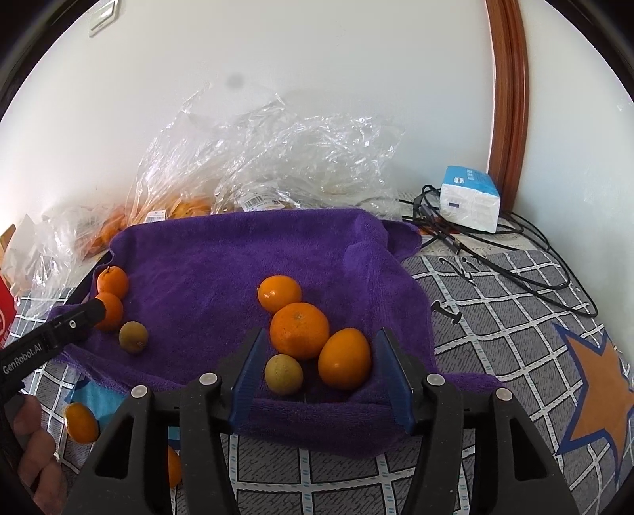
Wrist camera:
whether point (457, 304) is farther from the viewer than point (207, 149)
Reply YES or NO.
NO
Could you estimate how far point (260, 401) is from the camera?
Estimated at 104 mm.
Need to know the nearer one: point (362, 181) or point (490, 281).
Point (490, 281).
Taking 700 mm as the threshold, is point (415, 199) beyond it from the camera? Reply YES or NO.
NO
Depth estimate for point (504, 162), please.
I'd say 357 mm.
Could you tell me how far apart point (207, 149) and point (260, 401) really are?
My estimate is 363 mm.
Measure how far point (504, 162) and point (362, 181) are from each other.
About 325 mm.
